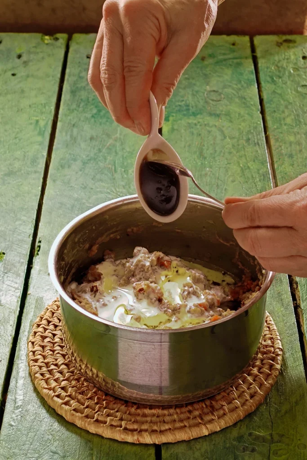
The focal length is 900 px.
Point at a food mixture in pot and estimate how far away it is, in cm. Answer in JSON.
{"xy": [157, 291], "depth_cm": 79.4}
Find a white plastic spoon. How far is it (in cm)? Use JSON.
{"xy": [155, 155], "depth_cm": 75.6}
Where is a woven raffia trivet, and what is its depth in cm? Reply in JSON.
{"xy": [134, 414], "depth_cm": 72.8}
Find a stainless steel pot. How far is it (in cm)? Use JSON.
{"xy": [155, 347], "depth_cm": 69.5}
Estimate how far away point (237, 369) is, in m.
0.740
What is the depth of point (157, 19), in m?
0.725
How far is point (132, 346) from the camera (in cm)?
69.8
